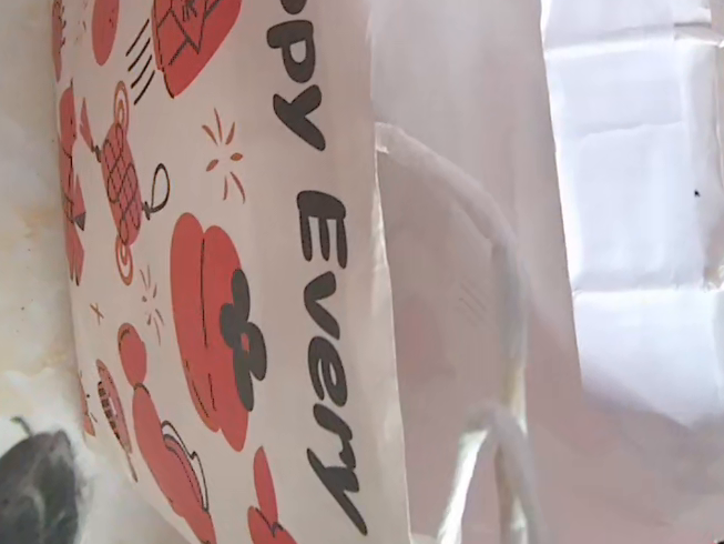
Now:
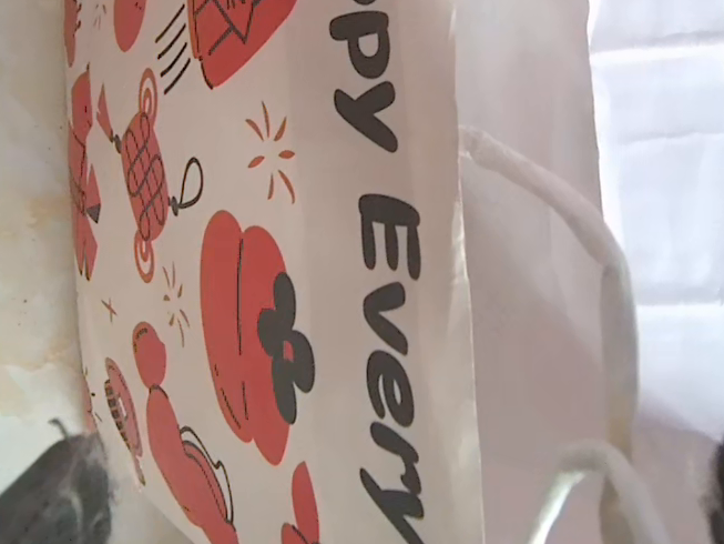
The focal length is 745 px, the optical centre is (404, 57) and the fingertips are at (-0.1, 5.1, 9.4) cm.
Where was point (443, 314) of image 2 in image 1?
[367, 299]
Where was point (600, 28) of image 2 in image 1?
[552, 25]
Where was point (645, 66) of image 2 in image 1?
[596, 60]
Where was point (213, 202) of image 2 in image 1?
[178, 205]
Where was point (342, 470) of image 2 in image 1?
[292, 451]
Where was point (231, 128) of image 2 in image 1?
[190, 134]
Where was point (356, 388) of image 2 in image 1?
[300, 373]
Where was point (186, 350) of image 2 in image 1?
[162, 347]
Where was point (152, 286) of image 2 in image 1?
[131, 288]
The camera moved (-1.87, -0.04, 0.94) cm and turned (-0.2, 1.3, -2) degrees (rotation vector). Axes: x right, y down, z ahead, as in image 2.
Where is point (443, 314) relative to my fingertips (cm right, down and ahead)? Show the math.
Match in image 1: (367, 299)
Lens distortion: small
Corrected for the turn = (367, 299) rotated by (0.2, -1.3, 2) degrees = (342, 295)
Shift in x = 342 − 443 = -101 px
Pixels from centre = 342 − 404 = -62 px
Depth = (focal length × move right − pixels from centre × move ahead) / shift = (745 × (-1.87) − (-62) × 0.94) / (-101) = (-1393.15 − (-58.28)) / (-101) = -1334.87 / (-101) = 13.2 cm
Right of the camera ≈ 0.7 cm
Down from the camera ≈ 4.3 cm
From the fingertips = (right, down, depth) − fingertips = (0.7, 4.3, 13.2) − (-0.1, 5.1, 9.4) = (0.8, -0.8, 3.8) cm
If I closed now, would that point be between the fingertips? no
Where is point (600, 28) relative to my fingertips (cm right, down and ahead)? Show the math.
Match in image 1: (552, 25)
Lens distortion: small
Corrected for the turn = (552, 25) rotated by (0.2, -1.3, 2) degrees = (536, 27)
Shift in x = 536 − 600 = -64 px
Pixels from centre = 536 − 404 = 132 px
Depth = (focal length × move right − pixels from centre × move ahead) / shift = (745 × (-1.87) − 132 × 0.94) / (-64) = (-1393.15 − 124.08) / (-64) = -1517.23 / (-64) = 23.7 cm
Right of the camera = (x − centre x) × depth / focal length = (600 − 404) × 23.7 / 745 = 6.2 cm
Down from the camera = (y − centre y) × depth / focal length = (28 − 57) × 23.7 / 745 = -0.9 cm
From the fingertips = (right, down, depth) − fingertips = (6.2, -0.9, 23.7) − (-0.1, 5.1, 9.4) = (6.3, -6.0, 14.3) cm
If I closed now, would that point be between the fingertips? no
